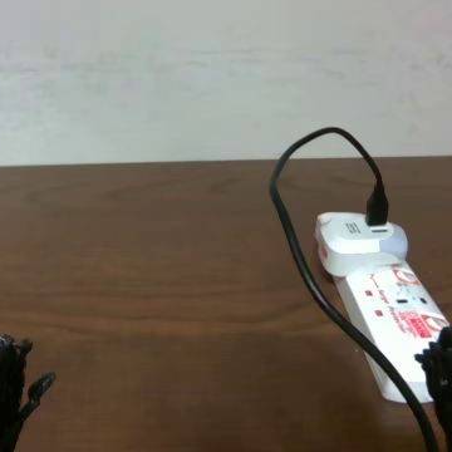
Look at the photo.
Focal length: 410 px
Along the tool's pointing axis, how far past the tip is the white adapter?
Approx. 0.178 meters.
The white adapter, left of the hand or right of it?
Right!
